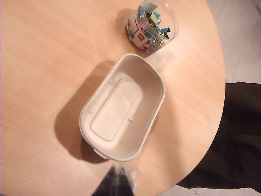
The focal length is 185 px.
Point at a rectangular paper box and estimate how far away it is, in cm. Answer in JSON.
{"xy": [122, 106], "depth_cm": 35.0}
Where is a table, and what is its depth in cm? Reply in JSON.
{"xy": [41, 61], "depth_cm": 29.1}
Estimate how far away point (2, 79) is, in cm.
25.7
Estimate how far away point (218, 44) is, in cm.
61.9
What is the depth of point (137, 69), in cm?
36.0
